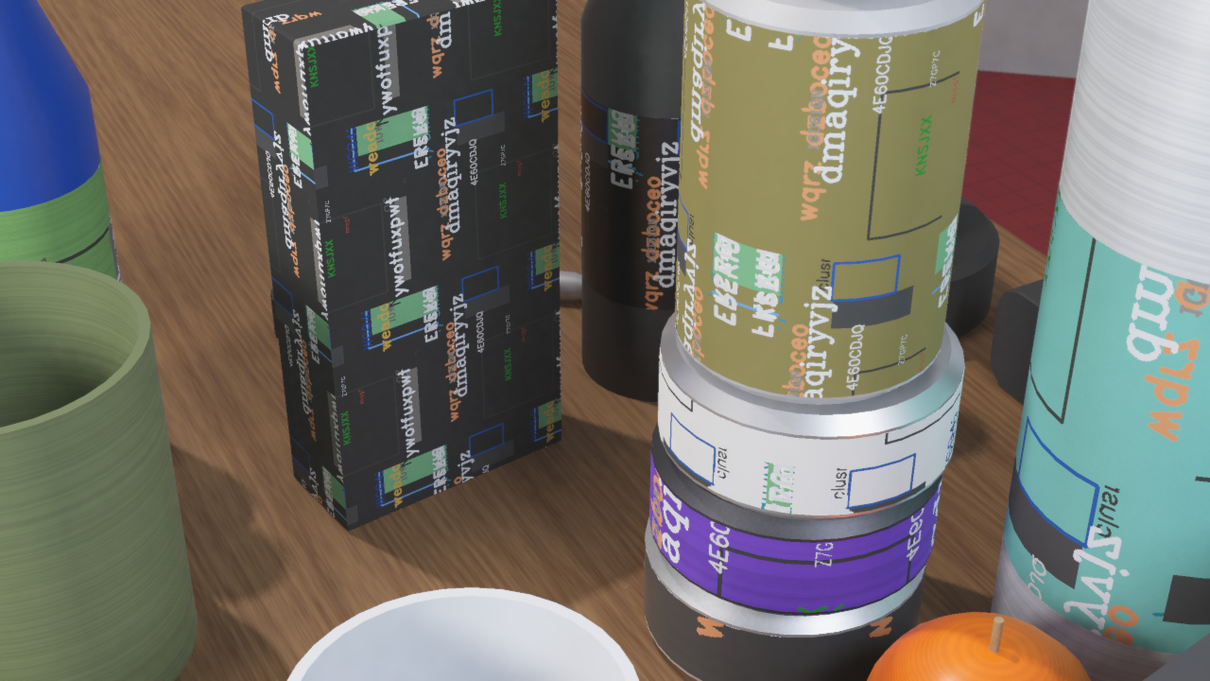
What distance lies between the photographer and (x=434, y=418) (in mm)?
586

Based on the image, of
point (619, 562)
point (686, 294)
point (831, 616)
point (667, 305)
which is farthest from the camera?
point (667, 305)

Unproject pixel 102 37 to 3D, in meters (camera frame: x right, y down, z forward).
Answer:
(-0.266, -0.161, 0.935)

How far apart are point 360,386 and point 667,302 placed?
0.406ft

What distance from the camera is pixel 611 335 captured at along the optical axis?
64.3 centimetres

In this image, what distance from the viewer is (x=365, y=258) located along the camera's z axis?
1.767 feet

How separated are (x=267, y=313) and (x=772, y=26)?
0.346 m

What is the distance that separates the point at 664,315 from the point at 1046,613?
0.189 metres

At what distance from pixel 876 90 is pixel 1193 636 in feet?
0.589

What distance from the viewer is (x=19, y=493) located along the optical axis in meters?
0.457

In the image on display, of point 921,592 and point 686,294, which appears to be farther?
point 921,592

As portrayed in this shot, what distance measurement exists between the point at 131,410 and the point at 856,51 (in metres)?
0.216

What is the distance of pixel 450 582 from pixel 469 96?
155 millimetres

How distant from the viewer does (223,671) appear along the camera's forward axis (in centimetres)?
53.0

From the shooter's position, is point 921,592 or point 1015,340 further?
point 1015,340

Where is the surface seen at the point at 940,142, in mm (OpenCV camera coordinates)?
(82, -48, 430)

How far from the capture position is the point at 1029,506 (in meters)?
0.494

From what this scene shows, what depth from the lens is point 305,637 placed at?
54.3 cm

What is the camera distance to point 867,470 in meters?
0.468

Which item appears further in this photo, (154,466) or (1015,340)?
(1015,340)

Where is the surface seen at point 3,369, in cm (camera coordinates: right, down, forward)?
(-18.2, 0.9, 53.4)

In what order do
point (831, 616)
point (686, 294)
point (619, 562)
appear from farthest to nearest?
point (619, 562) > point (831, 616) > point (686, 294)

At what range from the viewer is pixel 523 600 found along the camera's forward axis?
42.5 cm
